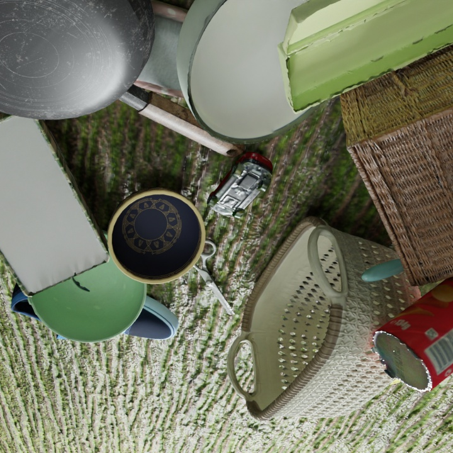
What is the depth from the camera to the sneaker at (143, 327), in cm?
82.3
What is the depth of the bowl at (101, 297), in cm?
75.3
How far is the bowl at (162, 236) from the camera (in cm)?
68.3
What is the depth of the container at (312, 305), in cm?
67.1
